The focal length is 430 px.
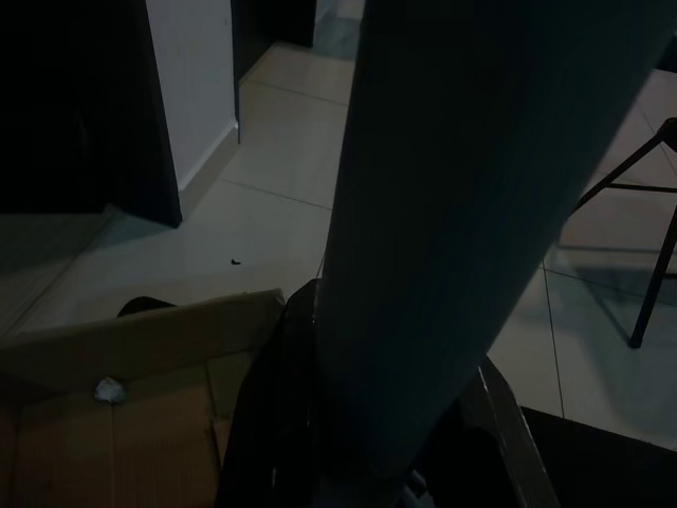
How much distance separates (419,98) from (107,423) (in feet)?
2.63

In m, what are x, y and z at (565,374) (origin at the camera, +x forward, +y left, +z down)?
(0.898, -0.477, 0.251)

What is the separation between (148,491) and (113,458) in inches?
3.00

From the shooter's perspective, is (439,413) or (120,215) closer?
(439,413)

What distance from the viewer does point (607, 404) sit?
0.87 meters

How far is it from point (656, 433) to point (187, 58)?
1182 mm

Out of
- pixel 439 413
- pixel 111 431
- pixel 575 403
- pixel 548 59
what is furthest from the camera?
pixel 575 403

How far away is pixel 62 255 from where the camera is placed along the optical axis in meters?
0.89

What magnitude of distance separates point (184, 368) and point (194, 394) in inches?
2.08

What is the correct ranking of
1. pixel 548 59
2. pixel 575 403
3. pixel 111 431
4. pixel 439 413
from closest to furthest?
1. pixel 548 59
2. pixel 439 413
3. pixel 111 431
4. pixel 575 403

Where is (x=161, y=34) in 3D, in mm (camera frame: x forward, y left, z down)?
(739, 305, -380)

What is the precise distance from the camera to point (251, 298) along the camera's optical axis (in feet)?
2.26

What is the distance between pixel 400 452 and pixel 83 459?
29.91 inches

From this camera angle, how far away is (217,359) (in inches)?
31.02

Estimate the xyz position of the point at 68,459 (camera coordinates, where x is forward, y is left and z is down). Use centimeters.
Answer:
(64.9, 40.7, 30.9)

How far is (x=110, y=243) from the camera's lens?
3.047ft

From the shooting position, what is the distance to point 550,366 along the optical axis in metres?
0.91

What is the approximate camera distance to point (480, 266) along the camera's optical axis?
0.05m

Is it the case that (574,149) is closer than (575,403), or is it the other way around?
(574,149)

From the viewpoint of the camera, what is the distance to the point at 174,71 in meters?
0.81

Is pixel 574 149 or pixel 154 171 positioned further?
pixel 154 171

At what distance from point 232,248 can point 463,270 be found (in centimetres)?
95.8

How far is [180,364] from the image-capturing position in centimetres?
76.0
